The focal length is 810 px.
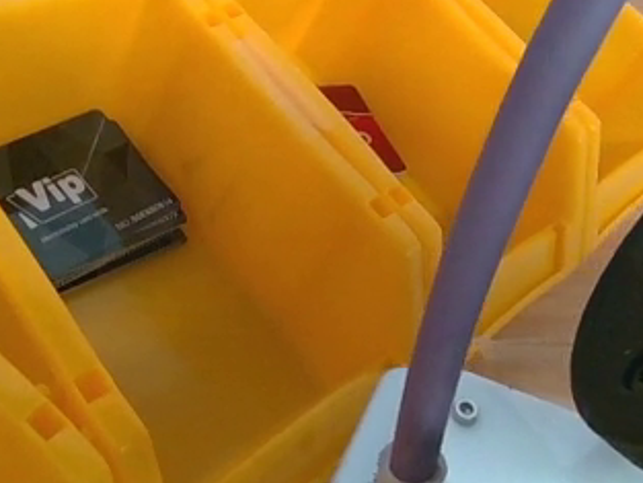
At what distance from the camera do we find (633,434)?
3.52 inches

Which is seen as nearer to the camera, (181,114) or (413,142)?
(181,114)

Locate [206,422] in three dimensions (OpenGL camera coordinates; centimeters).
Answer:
(-4.0, -6.3, -27.5)

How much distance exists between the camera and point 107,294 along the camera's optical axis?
285mm

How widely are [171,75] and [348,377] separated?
126 mm

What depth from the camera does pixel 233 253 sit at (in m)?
0.307

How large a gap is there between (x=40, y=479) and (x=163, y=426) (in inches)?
3.62

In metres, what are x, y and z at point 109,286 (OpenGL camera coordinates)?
(-0.077, -0.016, -0.288)

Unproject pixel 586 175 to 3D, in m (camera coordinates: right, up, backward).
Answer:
(0.109, 0.027, -0.345)

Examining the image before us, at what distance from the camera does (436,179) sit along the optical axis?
384mm

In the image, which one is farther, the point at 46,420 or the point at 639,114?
the point at 639,114

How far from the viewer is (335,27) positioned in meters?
0.385

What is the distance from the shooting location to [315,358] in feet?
0.981

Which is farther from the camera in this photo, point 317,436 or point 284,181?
point 284,181

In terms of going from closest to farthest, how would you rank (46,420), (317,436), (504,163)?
(504,163)
(46,420)
(317,436)

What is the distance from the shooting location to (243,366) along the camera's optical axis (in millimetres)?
293

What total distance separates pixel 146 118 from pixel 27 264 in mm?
129

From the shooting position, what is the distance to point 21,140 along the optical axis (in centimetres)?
28.7

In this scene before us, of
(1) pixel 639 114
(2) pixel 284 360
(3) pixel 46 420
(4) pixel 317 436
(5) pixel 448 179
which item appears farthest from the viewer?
(1) pixel 639 114

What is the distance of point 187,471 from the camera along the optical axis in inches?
10.33

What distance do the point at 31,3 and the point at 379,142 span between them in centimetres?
18.0

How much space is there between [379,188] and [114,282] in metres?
0.103

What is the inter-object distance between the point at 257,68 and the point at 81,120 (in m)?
0.080
